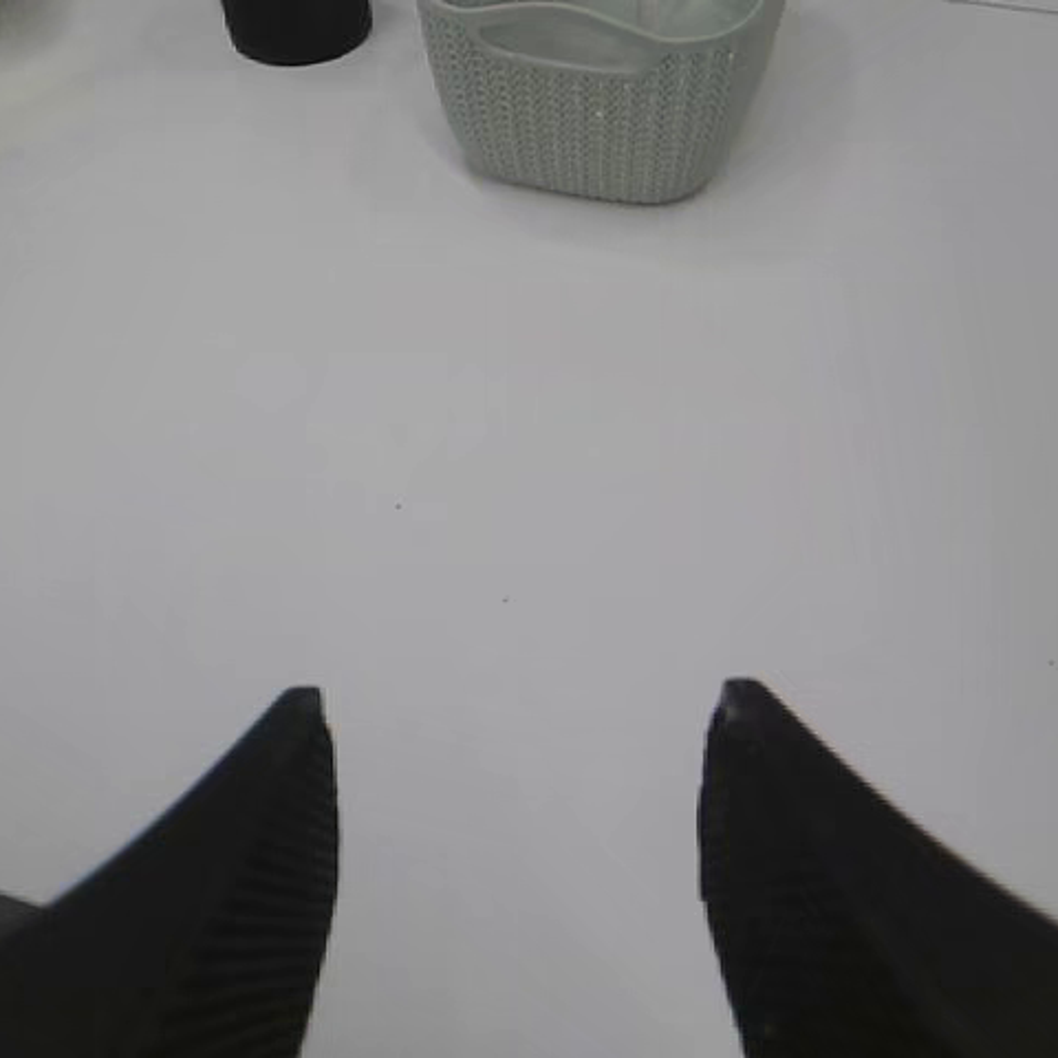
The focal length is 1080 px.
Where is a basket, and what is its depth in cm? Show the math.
Location: (598, 98)
Endpoints: (441, 102), (750, 102)
Size in the image = 750 − 441 = 309 px
Actual size ≈ 13.5 cm
Depth = focal length × actual size ÷ size in the image = 1080 × 13.5 ÷ 309 = 47.2 cm
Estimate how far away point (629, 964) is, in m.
0.309
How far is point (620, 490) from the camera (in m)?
0.409
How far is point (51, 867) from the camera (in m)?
0.331
